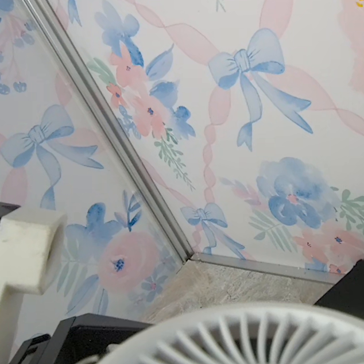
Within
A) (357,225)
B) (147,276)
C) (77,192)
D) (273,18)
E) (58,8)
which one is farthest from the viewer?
(147,276)

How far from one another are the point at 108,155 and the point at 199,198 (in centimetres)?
24.9

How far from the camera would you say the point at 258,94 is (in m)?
0.553

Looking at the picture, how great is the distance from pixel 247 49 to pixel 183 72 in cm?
15.3

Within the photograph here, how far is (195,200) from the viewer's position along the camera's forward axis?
847mm

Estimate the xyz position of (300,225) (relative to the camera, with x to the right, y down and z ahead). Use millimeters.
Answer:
(204, 71, 637)

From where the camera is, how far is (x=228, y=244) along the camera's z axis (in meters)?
0.851

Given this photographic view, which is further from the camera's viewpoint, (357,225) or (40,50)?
(40,50)

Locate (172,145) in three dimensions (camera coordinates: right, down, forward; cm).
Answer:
(-1.2, -6.9, 79.2)

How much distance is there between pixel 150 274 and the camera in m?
1.017

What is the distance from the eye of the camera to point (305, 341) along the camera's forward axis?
0.080m

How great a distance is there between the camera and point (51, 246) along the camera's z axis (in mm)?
191

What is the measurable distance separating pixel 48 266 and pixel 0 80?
0.719 metres

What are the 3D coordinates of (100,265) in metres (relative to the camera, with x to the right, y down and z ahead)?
(-0.170, 0.174, 0.940)

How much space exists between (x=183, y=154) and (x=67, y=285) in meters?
0.368

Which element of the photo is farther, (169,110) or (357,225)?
(169,110)

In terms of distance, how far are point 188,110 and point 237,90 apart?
5.18 inches

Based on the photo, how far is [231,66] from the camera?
1.854 ft

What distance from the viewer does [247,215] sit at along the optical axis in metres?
0.737

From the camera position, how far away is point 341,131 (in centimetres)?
46.8

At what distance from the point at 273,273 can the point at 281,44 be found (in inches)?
17.19

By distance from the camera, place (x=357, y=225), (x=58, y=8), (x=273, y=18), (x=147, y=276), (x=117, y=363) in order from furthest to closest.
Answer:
(x=147, y=276)
(x=58, y=8)
(x=357, y=225)
(x=273, y=18)
(x=117, y=363)
